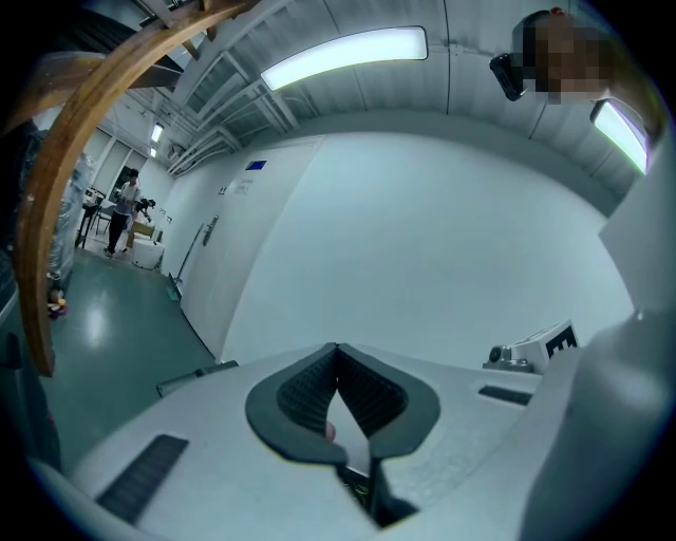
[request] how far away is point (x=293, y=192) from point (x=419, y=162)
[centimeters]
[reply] 91.7 cm.
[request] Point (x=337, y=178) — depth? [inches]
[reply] 40.3 in.
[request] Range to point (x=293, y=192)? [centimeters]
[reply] 113.2 cm.
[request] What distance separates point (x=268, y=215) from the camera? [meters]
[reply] 1.164 m.
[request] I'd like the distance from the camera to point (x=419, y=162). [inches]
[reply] 33.3 in.
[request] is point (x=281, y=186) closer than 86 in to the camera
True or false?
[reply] True.
